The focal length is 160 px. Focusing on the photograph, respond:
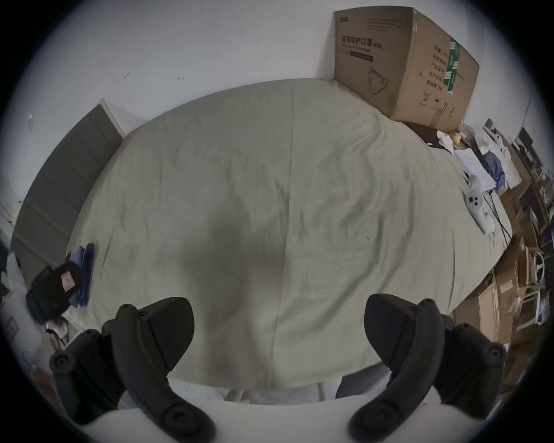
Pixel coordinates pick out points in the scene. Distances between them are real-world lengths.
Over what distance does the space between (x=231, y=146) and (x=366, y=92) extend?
67.0 cm

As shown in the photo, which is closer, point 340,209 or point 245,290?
point 245,290

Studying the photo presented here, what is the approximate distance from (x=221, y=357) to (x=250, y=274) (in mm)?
133

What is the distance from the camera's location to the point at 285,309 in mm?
202

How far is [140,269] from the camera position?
243 mm

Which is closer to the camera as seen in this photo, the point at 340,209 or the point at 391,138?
the point at 340,209

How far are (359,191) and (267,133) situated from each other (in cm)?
28.2

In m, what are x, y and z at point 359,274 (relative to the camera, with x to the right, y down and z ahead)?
(0.122, 0.078, 0.216)

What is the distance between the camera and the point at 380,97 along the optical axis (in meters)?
0.449

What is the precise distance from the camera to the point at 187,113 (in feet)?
1.971

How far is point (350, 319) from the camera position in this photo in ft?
0.611

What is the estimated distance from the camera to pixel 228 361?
16.7 centimetres

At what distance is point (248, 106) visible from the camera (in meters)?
0.524

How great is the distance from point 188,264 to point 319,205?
9.61 inches

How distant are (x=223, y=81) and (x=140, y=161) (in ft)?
2.282

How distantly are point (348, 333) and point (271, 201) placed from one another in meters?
0.243

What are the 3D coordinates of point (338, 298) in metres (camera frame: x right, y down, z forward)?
(0.086, 0.107, 0.203)

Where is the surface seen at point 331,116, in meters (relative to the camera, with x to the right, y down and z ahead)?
(0.177, -0.339, 0.438)

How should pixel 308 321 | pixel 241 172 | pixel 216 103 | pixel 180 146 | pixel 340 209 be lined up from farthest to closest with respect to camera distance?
pixel 216 103
pixel 180 146
pixel 241 172
pixel 340 209
pixel 308 321

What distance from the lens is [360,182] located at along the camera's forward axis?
0.296 metres

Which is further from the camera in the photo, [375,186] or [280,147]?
[280,147]

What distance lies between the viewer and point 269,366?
6.39 inches

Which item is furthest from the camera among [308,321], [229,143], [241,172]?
[229,143]
